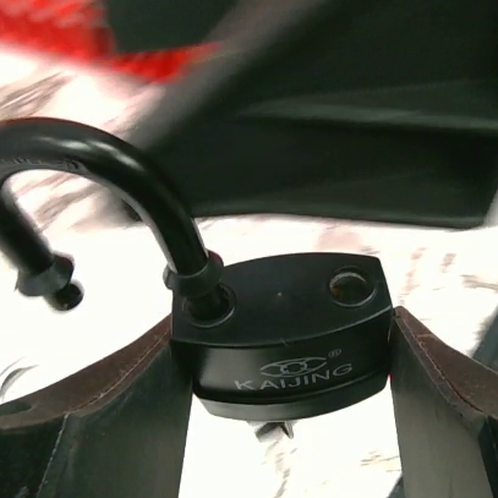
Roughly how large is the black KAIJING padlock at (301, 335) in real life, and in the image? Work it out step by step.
Physical size: about 5.3 cm
Opposite edges: (177, 351), (390, 324)
Size in pixels = sqrt((390 - 177)^2 + (351 - 324)^2) = 215 px
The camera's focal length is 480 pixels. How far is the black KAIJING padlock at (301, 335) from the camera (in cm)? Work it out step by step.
Distance = focal length * physical size / size in pixels = 480 * 5.3 / 215 = 11.8 cm
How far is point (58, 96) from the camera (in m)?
0.34
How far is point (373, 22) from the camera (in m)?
0.07
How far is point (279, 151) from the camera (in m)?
0.09
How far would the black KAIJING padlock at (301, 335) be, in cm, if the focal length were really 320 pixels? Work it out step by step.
Distance = focal length * physical size / size in pixels = 320 * 5.3 / 215 = 7.9 cm
